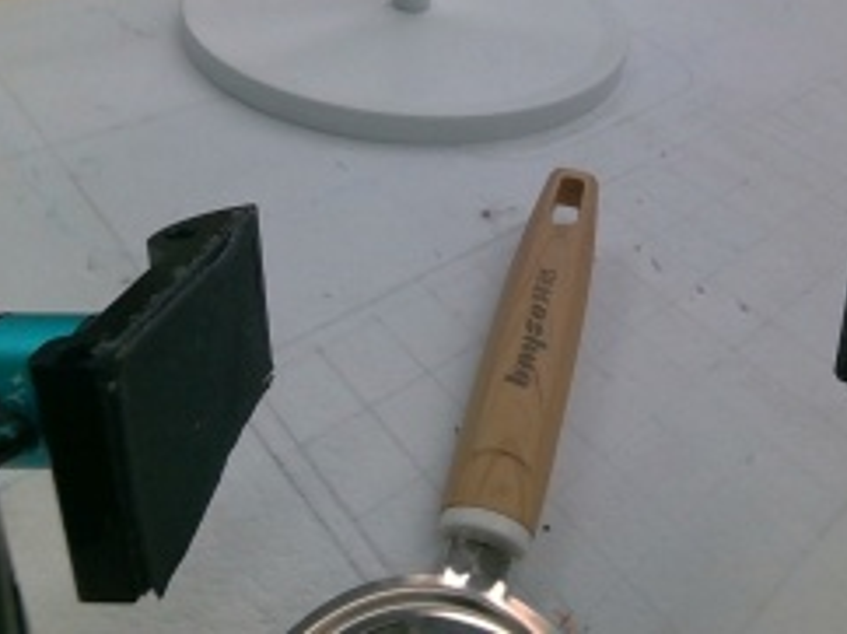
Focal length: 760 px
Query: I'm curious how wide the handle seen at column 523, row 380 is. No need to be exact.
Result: 0.02 metres
